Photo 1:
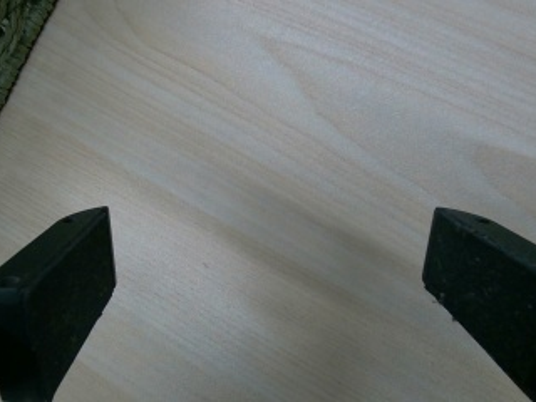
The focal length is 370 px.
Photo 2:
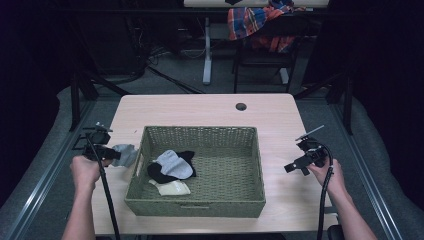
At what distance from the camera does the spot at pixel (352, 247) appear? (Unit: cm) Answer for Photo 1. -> 13.7 centimeters
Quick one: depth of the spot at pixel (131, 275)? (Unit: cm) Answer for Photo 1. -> 14.5 centimeters
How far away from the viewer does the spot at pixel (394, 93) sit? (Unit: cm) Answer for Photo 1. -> 13.4 centimeters
